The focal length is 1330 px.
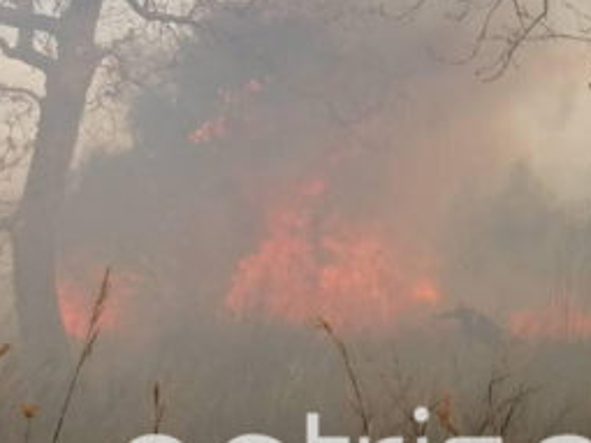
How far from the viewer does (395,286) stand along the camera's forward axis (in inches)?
761

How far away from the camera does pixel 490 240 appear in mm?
20550

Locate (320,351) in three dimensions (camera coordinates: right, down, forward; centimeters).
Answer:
(33, 168, 1741)

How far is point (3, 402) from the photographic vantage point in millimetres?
12230

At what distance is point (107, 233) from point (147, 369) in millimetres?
4746

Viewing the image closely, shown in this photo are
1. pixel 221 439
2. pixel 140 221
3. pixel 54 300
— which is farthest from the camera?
pixel 140 221

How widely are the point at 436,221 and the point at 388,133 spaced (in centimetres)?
153

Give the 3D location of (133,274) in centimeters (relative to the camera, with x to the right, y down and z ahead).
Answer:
(-242, 82, 2103)

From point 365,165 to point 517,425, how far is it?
1174 cm

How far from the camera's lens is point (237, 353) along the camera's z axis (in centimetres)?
1747

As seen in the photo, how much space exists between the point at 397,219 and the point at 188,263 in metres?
3.20

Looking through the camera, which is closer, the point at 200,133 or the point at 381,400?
the point at 381,400

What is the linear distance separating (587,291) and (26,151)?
8159mm

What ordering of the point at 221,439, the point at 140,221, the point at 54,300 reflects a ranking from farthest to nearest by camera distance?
the point at 140,221 > the point at 54,300 > the point at 221,439

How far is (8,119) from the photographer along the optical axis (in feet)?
62.8

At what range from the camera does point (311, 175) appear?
20.1m

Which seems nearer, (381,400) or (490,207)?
(381,400)

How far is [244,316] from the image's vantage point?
19.2 meters

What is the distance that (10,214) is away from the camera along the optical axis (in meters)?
19.5

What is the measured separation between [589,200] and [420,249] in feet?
8.97

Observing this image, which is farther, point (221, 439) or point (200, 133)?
point (200, 133)

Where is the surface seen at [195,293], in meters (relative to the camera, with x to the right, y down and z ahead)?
(-1.44, 1.07, 20.18)

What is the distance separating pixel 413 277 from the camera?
1961 centimetres
